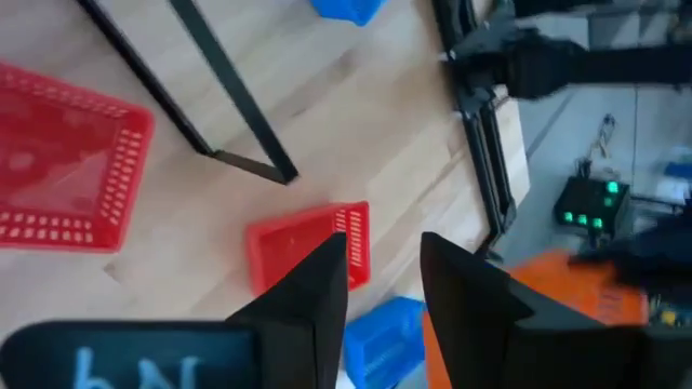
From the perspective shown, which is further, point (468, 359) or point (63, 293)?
point (63, 293)

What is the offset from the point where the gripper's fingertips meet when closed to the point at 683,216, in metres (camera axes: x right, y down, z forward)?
(0.176, -0.006, 0.079)

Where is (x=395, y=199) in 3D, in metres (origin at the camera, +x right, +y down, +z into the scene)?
(0.079, 0.009, 0.543)

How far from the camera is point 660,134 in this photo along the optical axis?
471.6 centimetres

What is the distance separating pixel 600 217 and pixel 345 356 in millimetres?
3364

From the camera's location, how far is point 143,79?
296mm

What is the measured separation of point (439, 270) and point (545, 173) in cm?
331.7

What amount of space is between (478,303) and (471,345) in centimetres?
1.0

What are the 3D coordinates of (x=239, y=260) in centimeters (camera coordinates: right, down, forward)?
(-11.9, 7.6, 39.0)

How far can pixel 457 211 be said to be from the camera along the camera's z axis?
667 millimetres

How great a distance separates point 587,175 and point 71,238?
424.6 centimetres

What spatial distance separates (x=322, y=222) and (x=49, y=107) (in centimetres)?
29.7

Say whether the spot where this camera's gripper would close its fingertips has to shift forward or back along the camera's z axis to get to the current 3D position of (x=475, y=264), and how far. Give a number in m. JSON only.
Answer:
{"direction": "back", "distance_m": 0.028}

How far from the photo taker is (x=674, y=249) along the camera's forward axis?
0.607 ft

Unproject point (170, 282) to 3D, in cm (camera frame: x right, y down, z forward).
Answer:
(-17.5, 8.9, 34.5)

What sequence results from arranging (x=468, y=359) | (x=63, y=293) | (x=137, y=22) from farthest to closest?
(x=63, y=293) > (x=137, y=22) > (x=468, y=359)

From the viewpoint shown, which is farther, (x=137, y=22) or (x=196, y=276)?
(x=196, y=276)

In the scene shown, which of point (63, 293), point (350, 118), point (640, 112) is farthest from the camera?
point (640, 112)

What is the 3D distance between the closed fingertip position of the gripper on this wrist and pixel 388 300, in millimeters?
502

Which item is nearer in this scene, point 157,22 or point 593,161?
point 157,22

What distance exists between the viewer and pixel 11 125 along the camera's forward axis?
0.817 ft

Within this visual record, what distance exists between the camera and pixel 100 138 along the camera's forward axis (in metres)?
0.287

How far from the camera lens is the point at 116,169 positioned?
0.284m

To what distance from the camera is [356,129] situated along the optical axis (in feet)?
1.528

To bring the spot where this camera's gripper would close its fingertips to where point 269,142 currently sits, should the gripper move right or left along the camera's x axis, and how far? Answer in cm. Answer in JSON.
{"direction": "left", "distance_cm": 5.2}

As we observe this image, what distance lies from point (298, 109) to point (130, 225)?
0.691 feet

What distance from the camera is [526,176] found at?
833 mm
